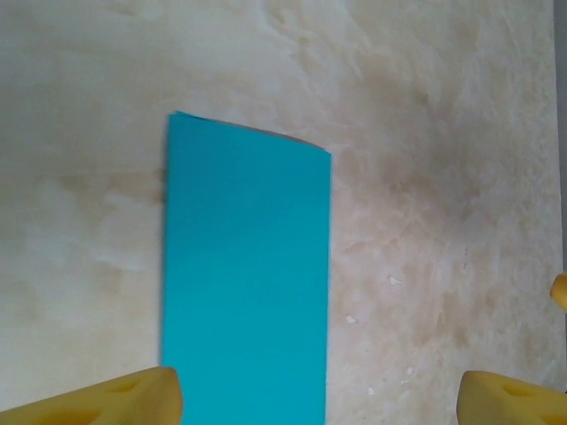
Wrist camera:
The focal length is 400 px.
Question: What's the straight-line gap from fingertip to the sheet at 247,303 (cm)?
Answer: 11.3

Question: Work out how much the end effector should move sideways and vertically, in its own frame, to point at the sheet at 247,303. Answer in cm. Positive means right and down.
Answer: -3.6, 4.3

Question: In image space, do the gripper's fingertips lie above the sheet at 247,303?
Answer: no

